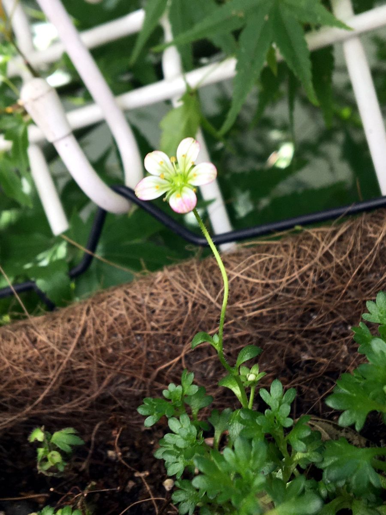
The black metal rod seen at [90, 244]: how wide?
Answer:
Just about 0.003 meters.
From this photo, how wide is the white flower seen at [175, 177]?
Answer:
The white flower seen at [175, 177]: about 0.020 meters.
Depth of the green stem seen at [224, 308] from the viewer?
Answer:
Close to 0.192 meters.
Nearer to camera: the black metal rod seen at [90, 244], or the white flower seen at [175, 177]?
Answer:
The white flower, I think.
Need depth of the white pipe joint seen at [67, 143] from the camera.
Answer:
Its depth is about 0.247 meters.
